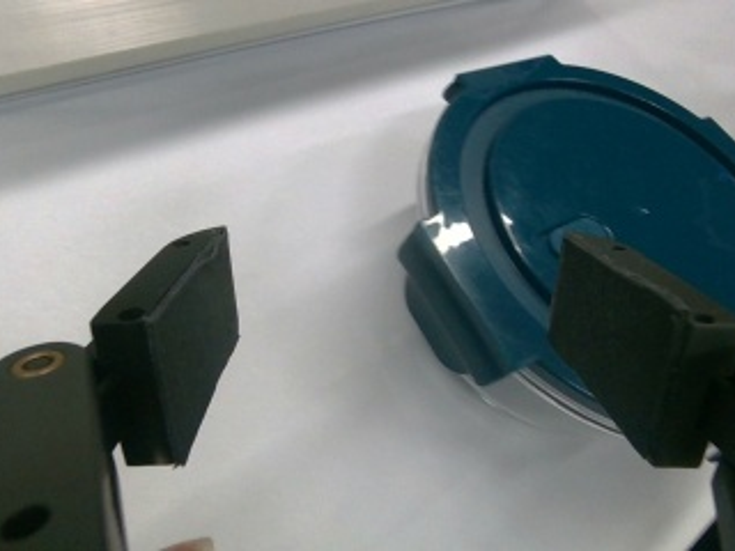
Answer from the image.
Quick one: depth of the spot at pixel (465,56)? I need it in cm.
30.5 cm.
please estimate depth for the spot at pixel (674,313)
I need it in cm.
7.6 cm.
Calculate the distance from the spot at pixel (178,221) to the spot at pixel (674,313). I need it in cm.
17.8 cm.
Distance from the spot at pixel (171,490) to the spot at pixel (531,33)? I need it in cm.
34.1 cm.
camera to the spot at pixel (531,33) distance pls
I need it in cm.
33.6 cm.
How far is the spot at pixel (178,221) from where the picture was taken? I need it in cm.
20.1 cm.
The spot at pixel (47,70) and the spot at pixel (171,490): which is further from the camera?
The spot at pixel (47,70).
how far is it the spot at pixel (573,441) to the spot at pixel (47,70)
I need it in cm.
26.6 cm.
